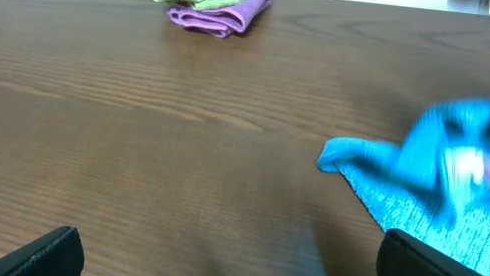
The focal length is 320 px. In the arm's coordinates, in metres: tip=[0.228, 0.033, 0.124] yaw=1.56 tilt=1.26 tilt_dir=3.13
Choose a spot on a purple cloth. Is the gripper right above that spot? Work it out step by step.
Purple cloth: pixel (220, 14)
Where the gripper would land: below the image
Gap right in the image ≈ -0.008 m
Gap up in the image ≈ 0.384 m
Image right, in the arm's axes = (cos(yaw), sin(yaw)) = (cos(1.56), sin(1.56)) = (0.011, 1.000)
Image up, in the arm's axes = (-sin(yaw), cos(yaw)) = (-1.000, 0.011)
Move = gap right · image right + gap up · image up = -0.008 · (0.011, 1.000) + 0.384 · (-1.000, 0.011) = (-0.384, -0.004) m
Goal = tip + move = (0.228, 0.033) + (-0.384, -0.004) = (-0.156, 0.029) m
Length of the move = √((-0.384)² + (-0.004)²) = 0.384 m
Lined up (within 0.02 m)? 0.384 ≥ 0.02, so no
